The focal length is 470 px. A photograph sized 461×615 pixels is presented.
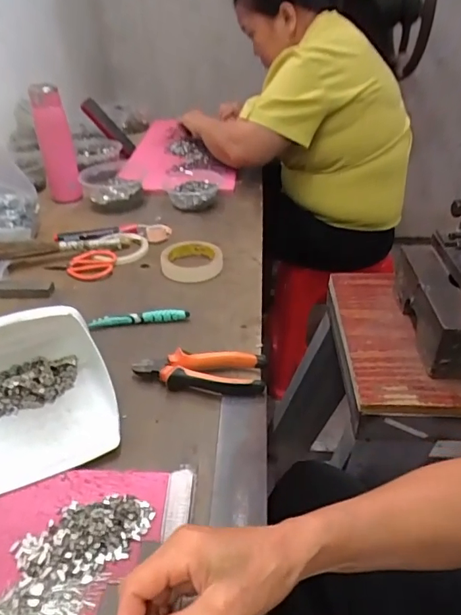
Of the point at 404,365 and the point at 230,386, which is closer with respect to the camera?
the point at 230,386

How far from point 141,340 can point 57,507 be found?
263mm

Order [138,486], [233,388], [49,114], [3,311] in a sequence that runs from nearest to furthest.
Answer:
[138,486] → [233,388] → [3,311] → [49,114]

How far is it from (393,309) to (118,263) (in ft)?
1.430

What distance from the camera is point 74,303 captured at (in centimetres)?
70.1

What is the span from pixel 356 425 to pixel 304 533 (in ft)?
0.940

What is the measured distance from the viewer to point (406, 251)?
687mm

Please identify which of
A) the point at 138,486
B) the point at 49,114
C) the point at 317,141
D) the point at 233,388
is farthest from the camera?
the point at 317,141

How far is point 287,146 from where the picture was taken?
107.1cm

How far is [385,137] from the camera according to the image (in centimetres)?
109.3

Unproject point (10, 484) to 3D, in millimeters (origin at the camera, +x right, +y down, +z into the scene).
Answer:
(-199, 160, 427)

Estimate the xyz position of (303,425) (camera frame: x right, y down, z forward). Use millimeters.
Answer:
(161, 258, 1037)

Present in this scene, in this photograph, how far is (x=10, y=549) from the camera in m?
0.378

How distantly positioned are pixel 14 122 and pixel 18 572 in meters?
1.050

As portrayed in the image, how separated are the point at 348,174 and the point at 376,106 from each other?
160 mm

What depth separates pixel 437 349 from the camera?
562 mm

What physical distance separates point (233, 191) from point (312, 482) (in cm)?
63.6

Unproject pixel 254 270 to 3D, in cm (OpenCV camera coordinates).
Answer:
(3.9, -6.0, 75.6)

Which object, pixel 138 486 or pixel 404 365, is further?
pixel 404 365

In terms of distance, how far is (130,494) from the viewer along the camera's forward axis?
41.5cm

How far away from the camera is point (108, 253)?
777mm

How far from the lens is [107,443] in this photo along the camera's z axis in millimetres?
459

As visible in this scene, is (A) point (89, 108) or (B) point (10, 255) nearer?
(B) point (10, 255)
